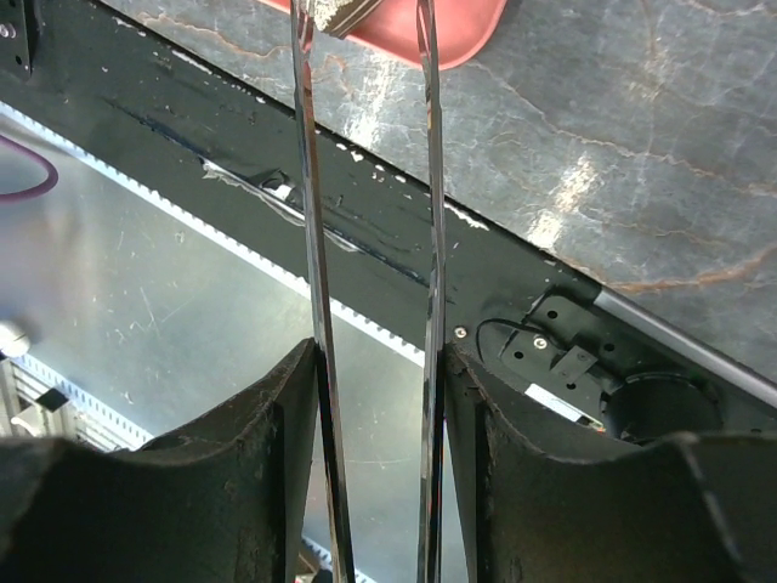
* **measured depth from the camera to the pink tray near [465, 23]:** 9.5 inches
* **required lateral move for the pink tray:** right
